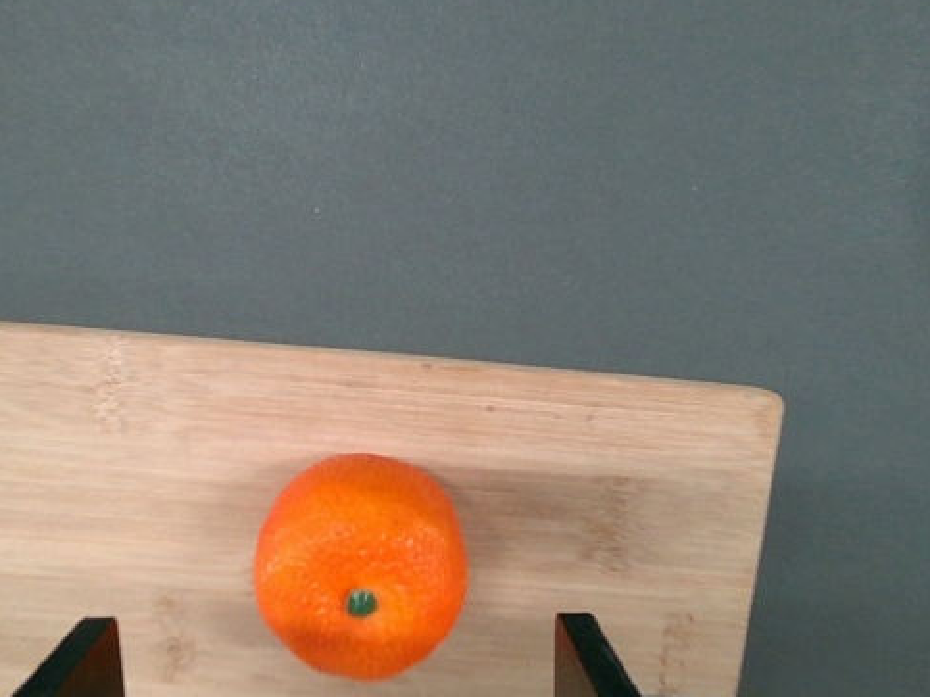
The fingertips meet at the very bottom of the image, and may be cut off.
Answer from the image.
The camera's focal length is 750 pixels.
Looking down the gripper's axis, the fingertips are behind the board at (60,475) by 108 millimetres.
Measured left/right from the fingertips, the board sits 109 millimetres left.
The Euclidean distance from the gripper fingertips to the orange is 54 millimetres.
